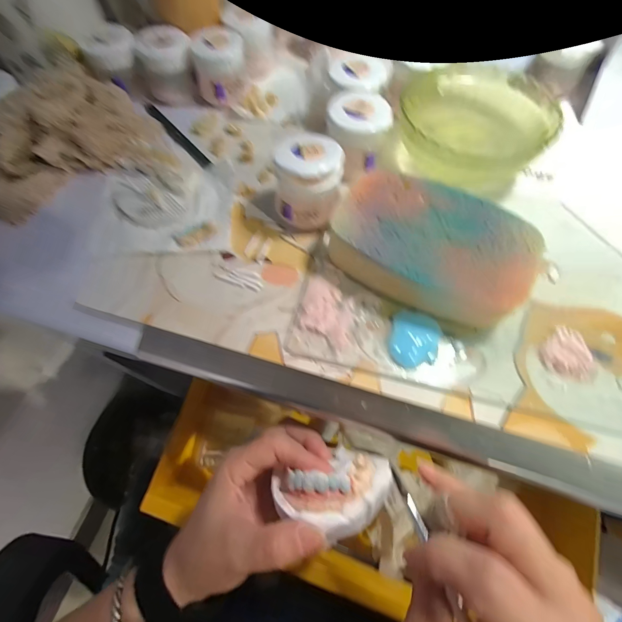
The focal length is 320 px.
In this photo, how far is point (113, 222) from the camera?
0.271 meters

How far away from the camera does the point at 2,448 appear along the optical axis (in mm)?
608

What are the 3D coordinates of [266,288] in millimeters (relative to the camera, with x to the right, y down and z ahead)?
(-33, -17, 242)

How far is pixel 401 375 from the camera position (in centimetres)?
21.0

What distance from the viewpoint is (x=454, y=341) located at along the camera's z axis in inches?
8.56

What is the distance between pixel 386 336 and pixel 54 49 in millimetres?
424

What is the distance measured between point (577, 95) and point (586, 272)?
225mm

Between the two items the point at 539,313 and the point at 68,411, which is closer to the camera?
the point at 539,313

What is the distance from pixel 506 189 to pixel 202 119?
0.300m

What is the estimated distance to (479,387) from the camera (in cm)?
20.7

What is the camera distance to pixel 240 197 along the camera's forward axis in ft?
0.916

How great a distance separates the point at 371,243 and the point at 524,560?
17.2 centimetres

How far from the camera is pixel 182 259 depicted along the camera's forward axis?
25.3 cm

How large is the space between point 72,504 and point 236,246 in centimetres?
88.0

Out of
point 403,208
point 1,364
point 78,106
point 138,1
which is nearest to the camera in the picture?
point 403,208

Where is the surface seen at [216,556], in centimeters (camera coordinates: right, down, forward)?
(-5.3, 13.7, 18.0)

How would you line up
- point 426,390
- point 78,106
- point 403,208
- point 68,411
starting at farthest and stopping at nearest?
point 68,411, point 78,106, point 403,208, point 426,390

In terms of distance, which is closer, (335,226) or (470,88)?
(335,226)

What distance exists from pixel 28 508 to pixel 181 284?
77.8 cm

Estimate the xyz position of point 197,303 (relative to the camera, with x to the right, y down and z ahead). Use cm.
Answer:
(-8.4, -0.6, 23.8)

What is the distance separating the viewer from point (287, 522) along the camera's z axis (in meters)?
0.179

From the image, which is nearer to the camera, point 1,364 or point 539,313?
point 539,313

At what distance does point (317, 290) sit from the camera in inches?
9.30
